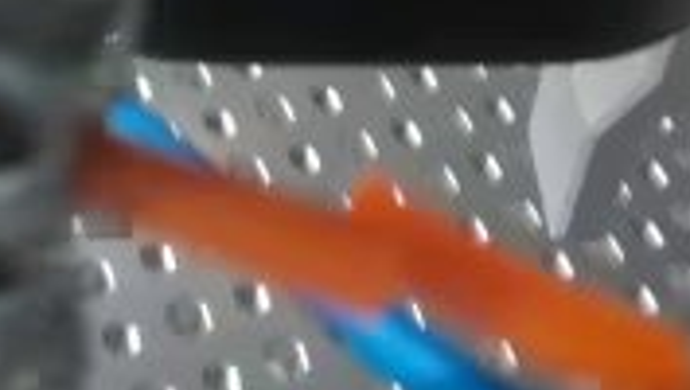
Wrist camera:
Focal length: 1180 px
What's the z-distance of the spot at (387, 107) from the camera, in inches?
10.7 in

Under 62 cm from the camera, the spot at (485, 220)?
Yes

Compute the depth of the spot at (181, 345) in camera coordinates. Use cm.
21.8 cm

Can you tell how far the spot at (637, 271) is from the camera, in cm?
26.8 cm

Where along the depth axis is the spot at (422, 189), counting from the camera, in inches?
10.3 in

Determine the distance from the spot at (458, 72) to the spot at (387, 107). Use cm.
2.5 cm

